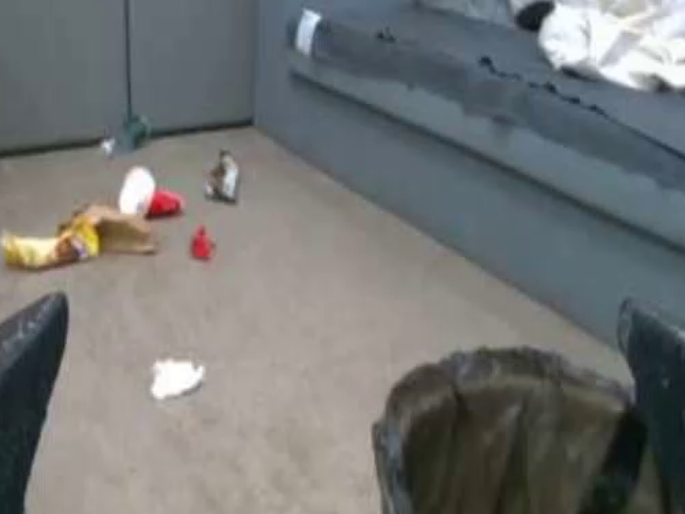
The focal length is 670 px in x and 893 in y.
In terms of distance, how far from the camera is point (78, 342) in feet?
3.257

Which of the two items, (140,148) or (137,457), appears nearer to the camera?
(137,457)

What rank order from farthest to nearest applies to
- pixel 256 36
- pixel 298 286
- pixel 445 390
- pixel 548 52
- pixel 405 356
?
pixel 256 36, pixel 548 52, pixel 298 286, pixel 405 356, pixel 445 390

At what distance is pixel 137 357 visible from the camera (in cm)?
98.3

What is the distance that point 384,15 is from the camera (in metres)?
1.718

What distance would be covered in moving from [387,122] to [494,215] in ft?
1.026

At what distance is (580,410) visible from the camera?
0.534 metres

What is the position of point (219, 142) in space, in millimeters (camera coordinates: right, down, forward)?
(-345, -234, 1841)

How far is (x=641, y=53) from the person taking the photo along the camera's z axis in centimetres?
132.5

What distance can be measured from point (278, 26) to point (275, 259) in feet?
2.204

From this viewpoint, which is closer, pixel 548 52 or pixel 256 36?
pixel 548 52

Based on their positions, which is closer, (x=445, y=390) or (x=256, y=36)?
(x=445, y=390)

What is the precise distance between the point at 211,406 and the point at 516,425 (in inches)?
19.15

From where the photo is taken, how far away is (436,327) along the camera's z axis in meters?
1.171

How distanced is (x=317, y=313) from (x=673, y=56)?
74.5 cm

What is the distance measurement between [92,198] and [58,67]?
0.344 meters

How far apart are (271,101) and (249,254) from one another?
0.644 metres

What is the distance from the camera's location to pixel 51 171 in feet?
5.114

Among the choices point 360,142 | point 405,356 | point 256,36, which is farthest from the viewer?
point 256,36

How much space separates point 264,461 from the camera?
834 millimetres

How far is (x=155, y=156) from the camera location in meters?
1.711

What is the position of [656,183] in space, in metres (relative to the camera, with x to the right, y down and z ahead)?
(0.468, -0.080, 1.072)

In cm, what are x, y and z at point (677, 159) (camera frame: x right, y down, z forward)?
(48.4, -10.5, 104.6)
